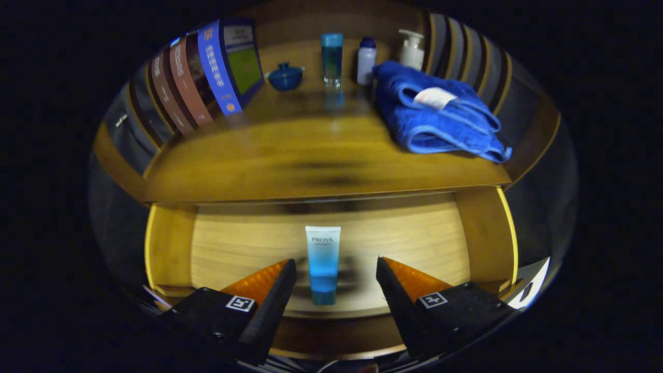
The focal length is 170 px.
How far does the folded blue towel seen at x=435, y=114 lie from the point of view of this shot? Use centimeters. Digits only.
12.4
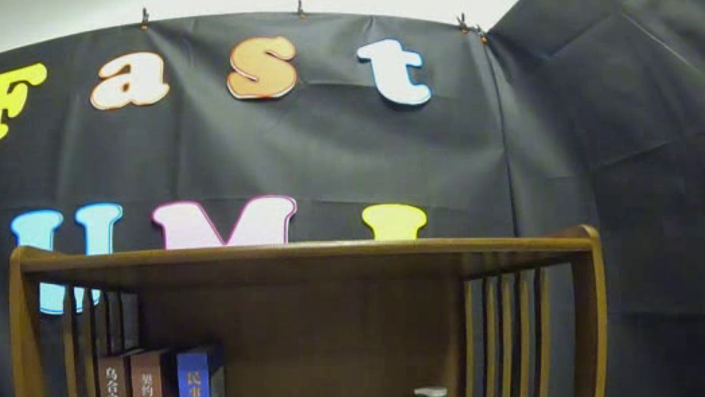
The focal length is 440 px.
How far does the point at x=401, y=92 lie from the point of view of this shot? Use centimeters. Digits only.
130.9
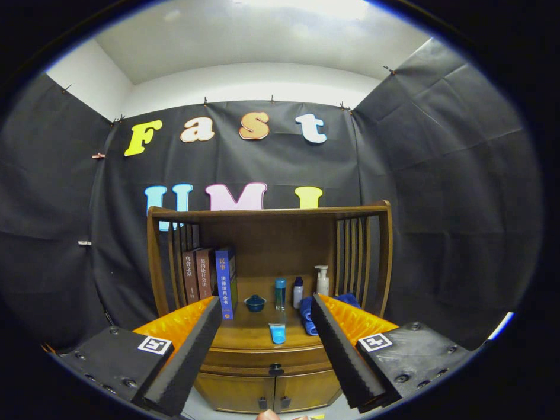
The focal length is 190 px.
How far does the smooth brown wooden counter seen at x=249, y=333 lie from the point of view of this shot? Use centimeters. Digits only.
43.6
